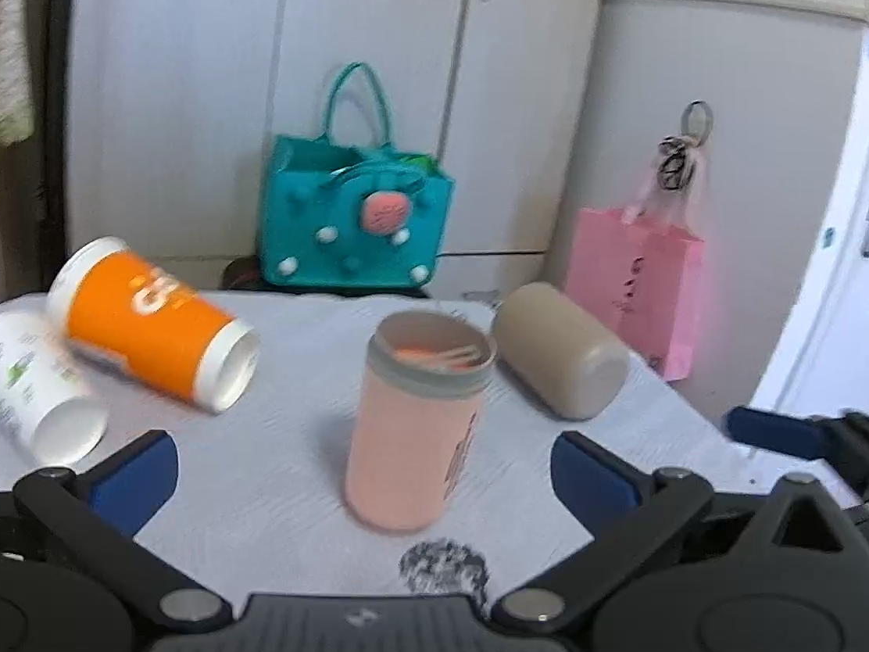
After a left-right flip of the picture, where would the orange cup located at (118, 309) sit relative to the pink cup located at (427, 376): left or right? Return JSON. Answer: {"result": "right"}
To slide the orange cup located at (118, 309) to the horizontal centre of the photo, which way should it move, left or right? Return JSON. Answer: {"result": "right"}
